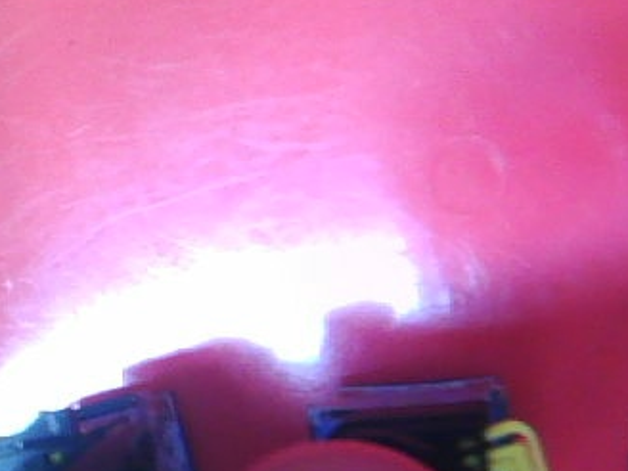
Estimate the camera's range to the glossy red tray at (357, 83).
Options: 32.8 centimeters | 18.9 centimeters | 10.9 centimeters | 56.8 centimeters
18.9 centimeters
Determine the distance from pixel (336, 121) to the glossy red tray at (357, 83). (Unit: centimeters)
0.9 centimeters
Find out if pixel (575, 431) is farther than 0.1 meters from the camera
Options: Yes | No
Yes
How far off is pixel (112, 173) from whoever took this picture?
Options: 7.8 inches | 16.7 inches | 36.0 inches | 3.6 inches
7.8 inches
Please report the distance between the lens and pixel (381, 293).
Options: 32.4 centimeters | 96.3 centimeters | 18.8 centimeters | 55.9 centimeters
18.8 centimeters
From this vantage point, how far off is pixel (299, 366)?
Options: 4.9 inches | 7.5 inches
7.5 inches
